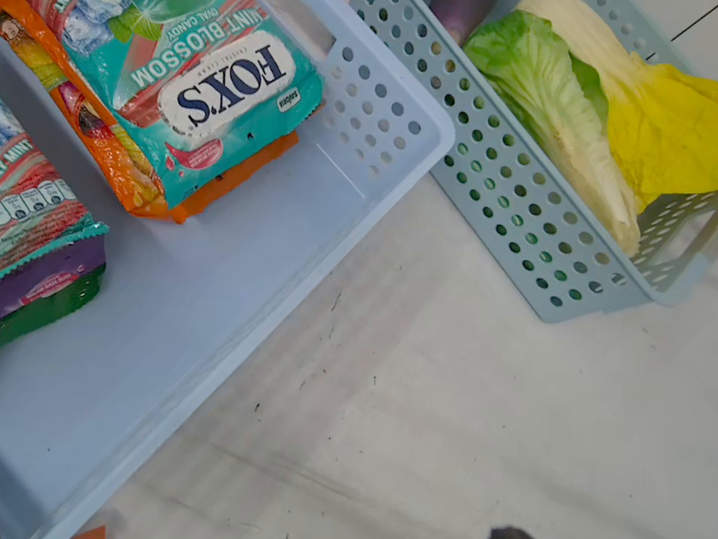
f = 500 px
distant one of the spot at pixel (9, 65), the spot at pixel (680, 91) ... spot at pixel (680, 91)
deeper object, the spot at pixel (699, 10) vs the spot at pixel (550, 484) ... spot at pixel (699, 10)
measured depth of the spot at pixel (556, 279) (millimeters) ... 387
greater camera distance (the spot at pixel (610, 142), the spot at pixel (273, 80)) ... spot at pixel (610, 142)
